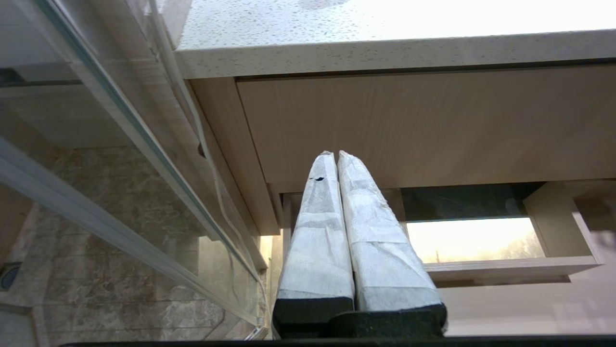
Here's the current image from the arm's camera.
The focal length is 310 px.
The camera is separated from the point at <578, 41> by 34.2cm.
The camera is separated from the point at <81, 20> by 25.6cm.
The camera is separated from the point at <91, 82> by 27.4cm.
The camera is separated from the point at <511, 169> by 62.5cm.
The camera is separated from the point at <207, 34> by 33.7cm.
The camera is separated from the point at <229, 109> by 43.6cm.
